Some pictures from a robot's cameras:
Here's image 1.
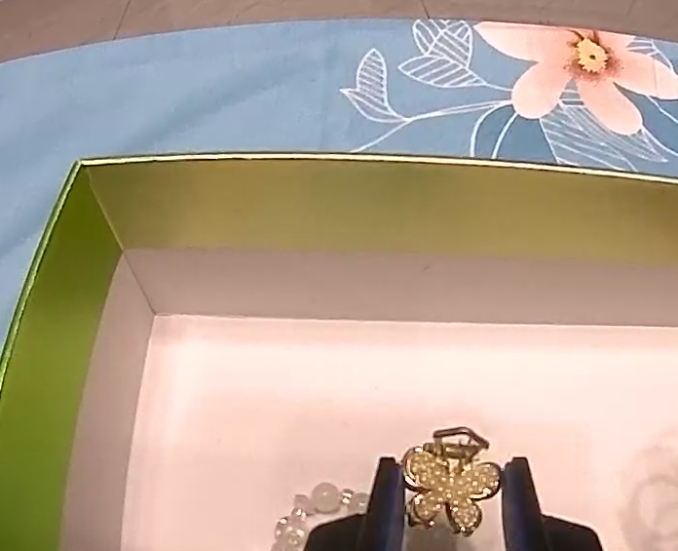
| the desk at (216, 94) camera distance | 26 centimeters |
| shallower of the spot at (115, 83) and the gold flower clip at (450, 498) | the gold flower clip at (450, 498) |
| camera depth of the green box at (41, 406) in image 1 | 12 centimeters |
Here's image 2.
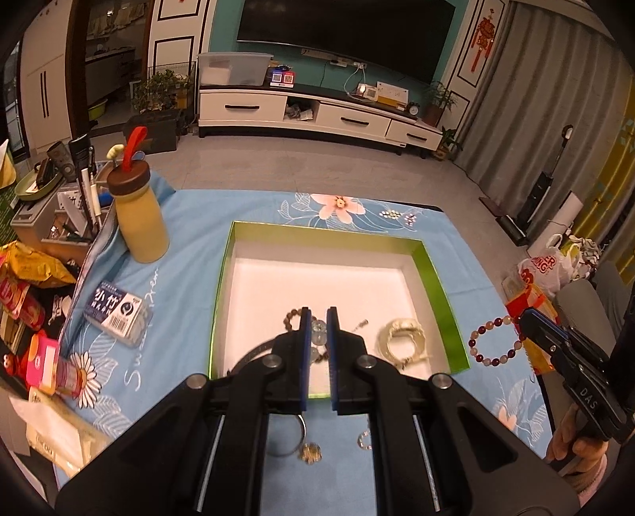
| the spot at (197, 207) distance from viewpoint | 39 centimeters |
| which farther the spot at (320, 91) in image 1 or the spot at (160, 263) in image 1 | the spot at (320, 91) in image 1 |
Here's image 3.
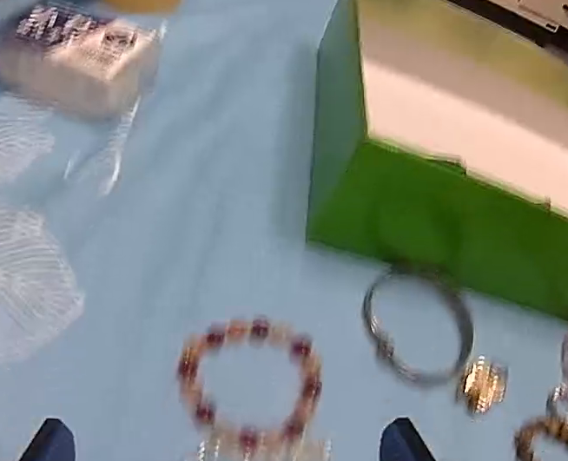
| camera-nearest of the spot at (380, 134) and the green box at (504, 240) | the green box at (504, 240) |
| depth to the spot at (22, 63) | 26 centimeters |
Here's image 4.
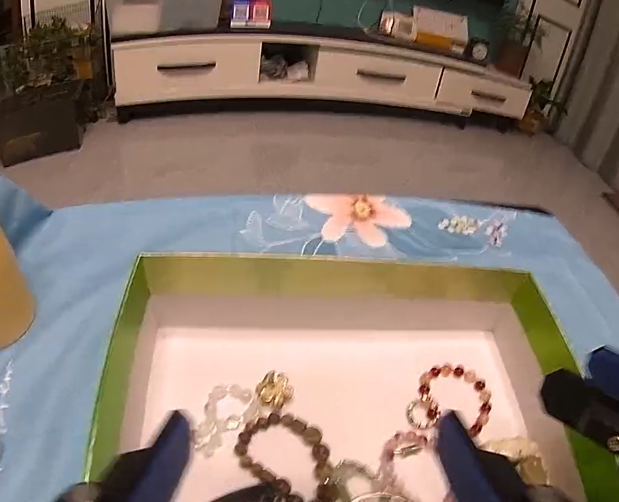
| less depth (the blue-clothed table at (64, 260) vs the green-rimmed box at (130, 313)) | the green-rimmed box |
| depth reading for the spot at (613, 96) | 178 centimeters |
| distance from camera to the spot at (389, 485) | 21 centimeters |
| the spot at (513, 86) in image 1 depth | 26 centimeters |
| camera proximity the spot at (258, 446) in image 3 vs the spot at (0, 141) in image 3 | the spot at (258, 446) in image 3 |
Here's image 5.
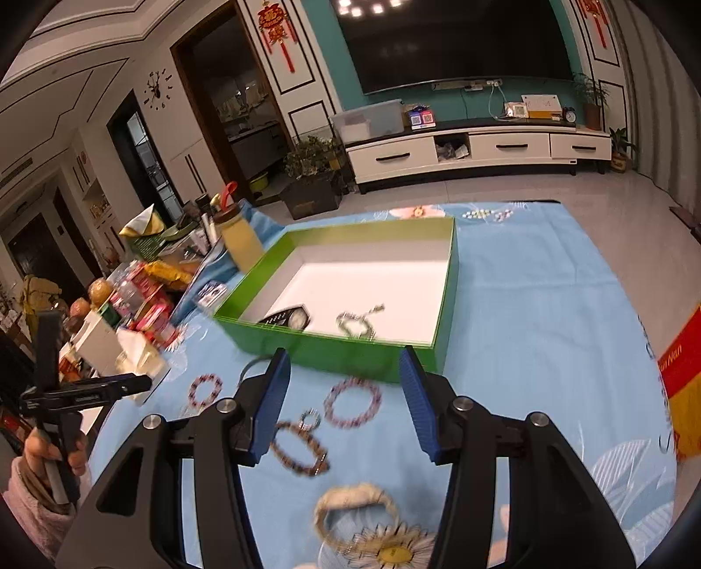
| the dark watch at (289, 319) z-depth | 35 centimeters |
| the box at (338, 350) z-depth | 24 centimeters |
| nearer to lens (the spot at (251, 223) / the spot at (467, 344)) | the spot at (467, 344) |
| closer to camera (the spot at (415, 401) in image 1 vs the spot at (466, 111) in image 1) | the spot at (415, 401) in image 1 |
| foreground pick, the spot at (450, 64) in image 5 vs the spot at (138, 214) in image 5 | the spot at (450, 64) in image 5 |
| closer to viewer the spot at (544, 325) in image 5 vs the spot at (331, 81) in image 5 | the spot at (544, 325) in image 5 |
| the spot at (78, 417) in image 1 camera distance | 14 centimeters |
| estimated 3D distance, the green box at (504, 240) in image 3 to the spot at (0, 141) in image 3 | 25 centimeters |
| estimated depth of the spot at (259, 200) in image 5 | 278 centimeters |
